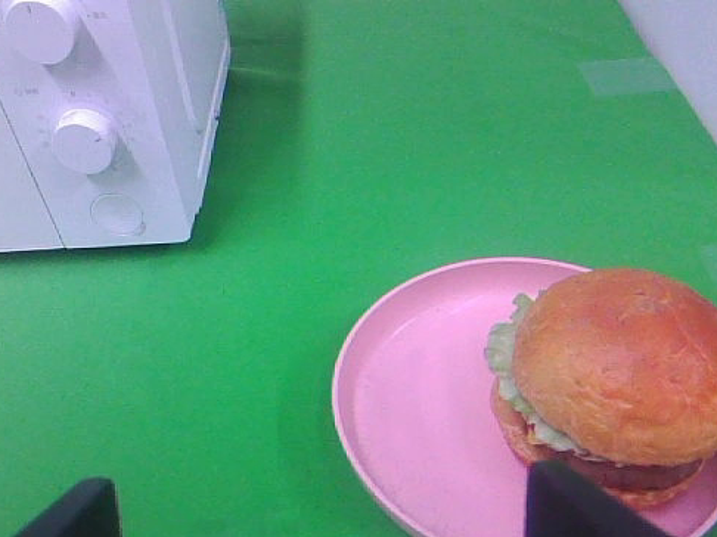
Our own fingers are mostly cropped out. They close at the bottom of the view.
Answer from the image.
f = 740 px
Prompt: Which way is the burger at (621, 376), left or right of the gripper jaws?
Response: right

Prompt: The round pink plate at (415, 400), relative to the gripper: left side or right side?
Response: right

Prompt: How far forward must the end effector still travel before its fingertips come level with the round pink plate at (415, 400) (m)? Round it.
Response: 0.28 m

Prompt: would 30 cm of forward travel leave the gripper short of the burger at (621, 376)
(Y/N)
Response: N

